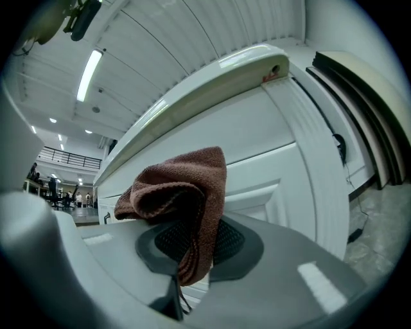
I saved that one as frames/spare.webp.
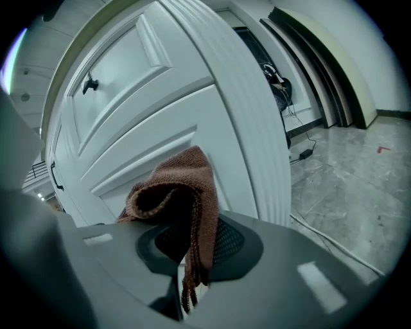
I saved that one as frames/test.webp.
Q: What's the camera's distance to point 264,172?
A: 9.2 centimetres.
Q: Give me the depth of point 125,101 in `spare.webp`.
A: 183.3 centimetres.
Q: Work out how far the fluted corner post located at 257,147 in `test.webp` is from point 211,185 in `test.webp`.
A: 5.7 centimetres.
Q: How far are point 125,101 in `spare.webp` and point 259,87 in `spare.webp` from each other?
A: 310.4 centimetres.
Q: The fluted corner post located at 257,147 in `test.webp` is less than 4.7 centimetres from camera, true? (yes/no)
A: No.
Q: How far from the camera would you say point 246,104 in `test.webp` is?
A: 7.6 centimetres.
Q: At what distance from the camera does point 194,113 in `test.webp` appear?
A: 8.0 centimetres.
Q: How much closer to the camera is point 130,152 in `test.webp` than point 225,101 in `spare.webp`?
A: 4.0 centimetres.
